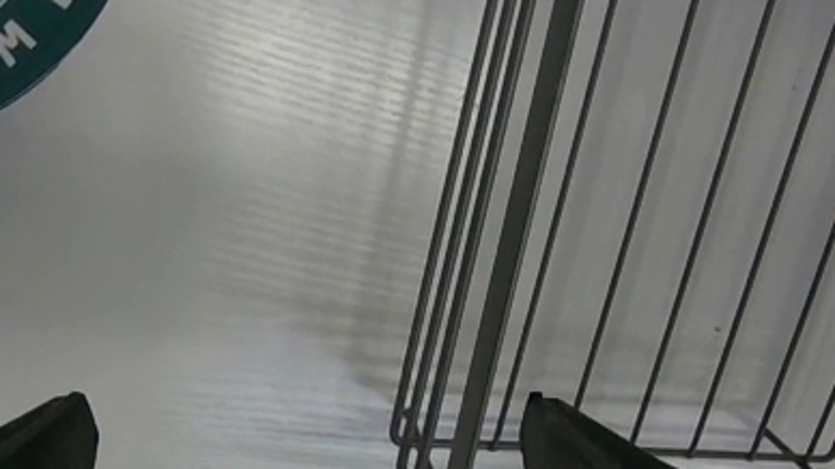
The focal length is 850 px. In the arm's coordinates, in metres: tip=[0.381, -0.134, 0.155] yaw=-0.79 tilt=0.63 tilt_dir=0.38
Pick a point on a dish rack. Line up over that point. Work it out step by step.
Dish rack: pixel (732, 237)
Spot straight below the gripper: (201, 246)
Gap right in the picture ≈ 0.207 m
Gap up in the picture ≈ -0.010 m
Picture right, in the arm's axes = (cos(yaw), sin(yaw)) = (cos(-0.79), sin(-0.79)) = (0.704, -0.710)
Picture up, in the arm's axes = (-sin(yaw), cos(yaw)) = (0.710, 0.704)
Move = gap right · picture right + gap up · picture up = 0.207 · (0.704, -0.710) + (-0.010) · (0.710, 0.704) = (0.139, -0.154) m
New position = tip + move = (0.381, -0.134) + (0.139, -0.154) = (0.520, -0.288) m
Distance to move = √(0.139² + (-0.154)²) = 0.207 m
Already lined up (within 0.02 m)? 0.207 ≥ 0.02, so no
